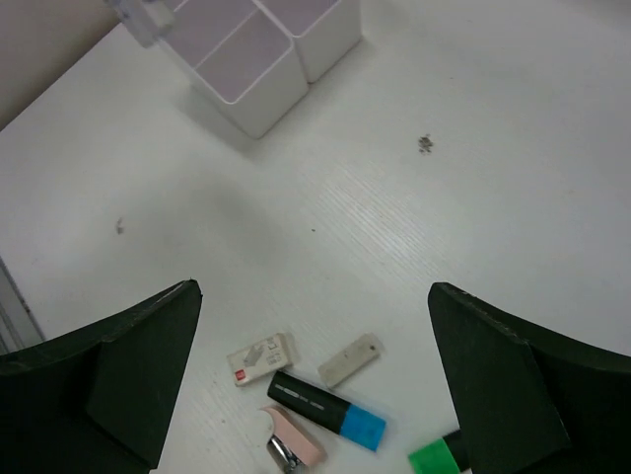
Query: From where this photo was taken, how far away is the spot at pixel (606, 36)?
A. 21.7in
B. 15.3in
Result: B
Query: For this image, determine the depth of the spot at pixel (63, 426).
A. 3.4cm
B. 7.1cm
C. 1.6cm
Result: B
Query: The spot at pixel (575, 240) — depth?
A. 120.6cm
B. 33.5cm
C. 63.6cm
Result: B
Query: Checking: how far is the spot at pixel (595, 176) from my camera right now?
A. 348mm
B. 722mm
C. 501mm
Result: A
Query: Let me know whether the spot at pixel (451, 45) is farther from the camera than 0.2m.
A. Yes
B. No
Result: A
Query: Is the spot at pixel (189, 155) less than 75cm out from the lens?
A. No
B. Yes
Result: B
